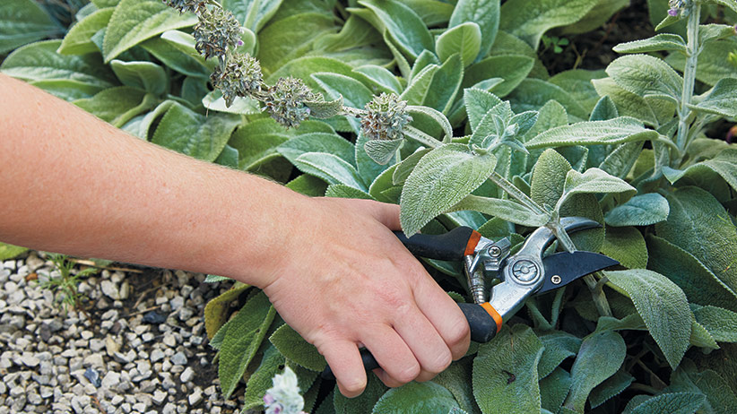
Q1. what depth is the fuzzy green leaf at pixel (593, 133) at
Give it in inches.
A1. 26.1

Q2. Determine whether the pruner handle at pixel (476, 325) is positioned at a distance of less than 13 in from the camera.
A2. No

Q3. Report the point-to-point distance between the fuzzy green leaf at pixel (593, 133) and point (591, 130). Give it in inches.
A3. 0.2

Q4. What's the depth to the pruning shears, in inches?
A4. 25.8

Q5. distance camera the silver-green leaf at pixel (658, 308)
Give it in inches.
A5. 24.5

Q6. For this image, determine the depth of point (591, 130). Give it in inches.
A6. 26.3

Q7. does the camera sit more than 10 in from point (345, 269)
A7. Yes

